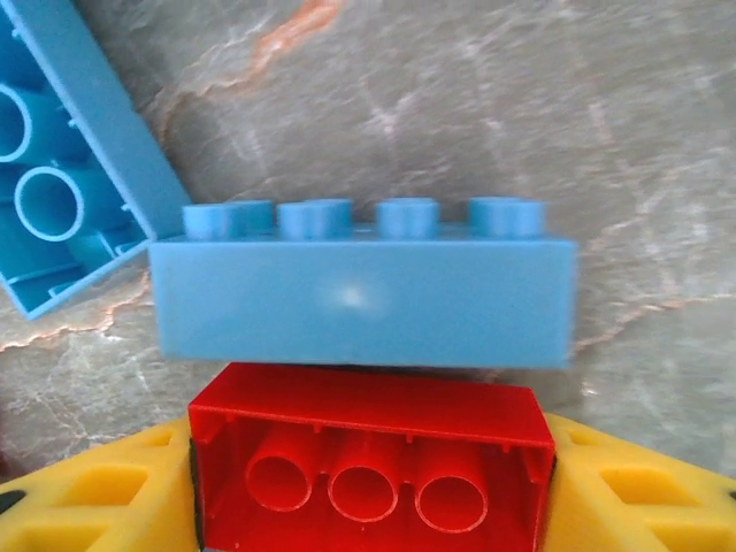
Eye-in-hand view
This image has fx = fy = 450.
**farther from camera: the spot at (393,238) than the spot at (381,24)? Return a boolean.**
False

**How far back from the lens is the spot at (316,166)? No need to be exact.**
Roughly 9 cm.

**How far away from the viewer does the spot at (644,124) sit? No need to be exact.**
Roughly 9 cm.

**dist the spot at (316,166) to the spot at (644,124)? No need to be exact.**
Roughly 7 cm.

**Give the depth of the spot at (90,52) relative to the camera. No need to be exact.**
Roughly 8 cm.

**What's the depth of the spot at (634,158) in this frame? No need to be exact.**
Roughly 9 cm.

